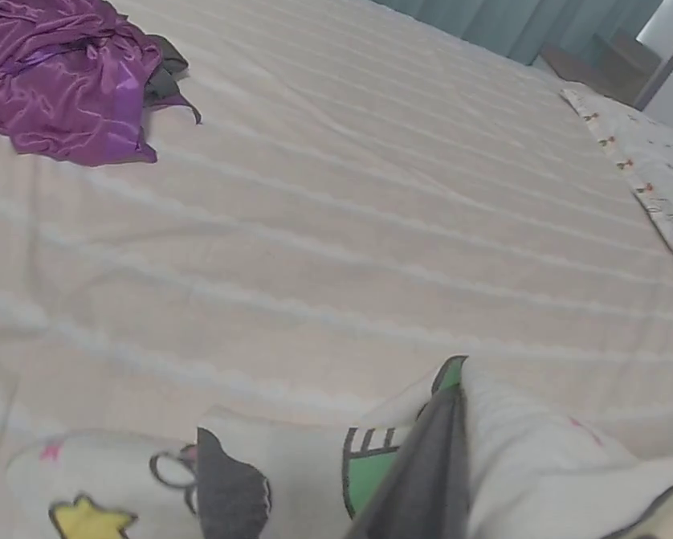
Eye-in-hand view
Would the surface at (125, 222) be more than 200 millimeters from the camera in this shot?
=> Yes
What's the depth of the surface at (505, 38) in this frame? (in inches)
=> 52.9 inches
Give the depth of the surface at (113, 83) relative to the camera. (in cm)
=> 42.0 centimeters
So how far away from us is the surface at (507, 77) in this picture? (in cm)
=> 99.5 centimeters
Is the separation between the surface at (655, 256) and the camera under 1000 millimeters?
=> Yes
